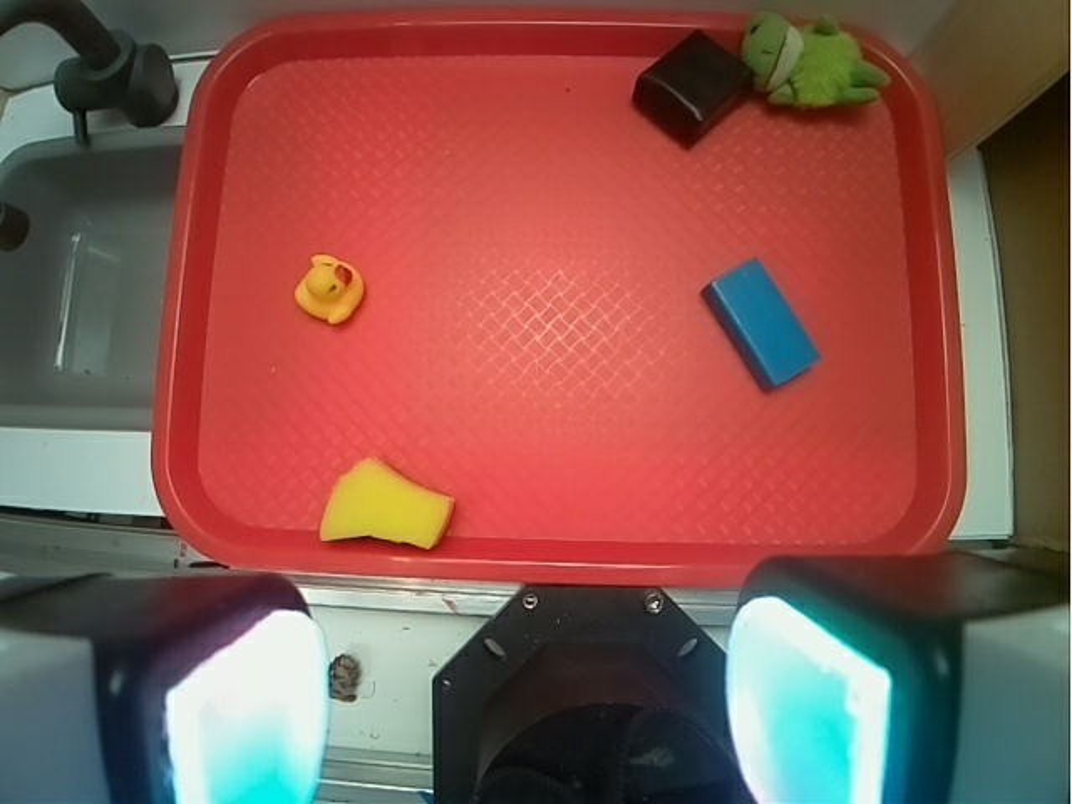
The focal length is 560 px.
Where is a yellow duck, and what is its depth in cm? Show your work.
Location: (329, 293)
Edges: (317, 318), (344, 262)
Apparent size = √((344 - 317)² + (318 - 262)²) = 62 px
Actual size ≈ 3.2 cm
Depth = focal length × actual size / apparent size = 560 × 3.2 / 62 = 28.9 cm
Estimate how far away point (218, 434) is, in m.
0.291
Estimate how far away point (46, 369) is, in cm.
31.4
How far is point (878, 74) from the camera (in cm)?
27.1
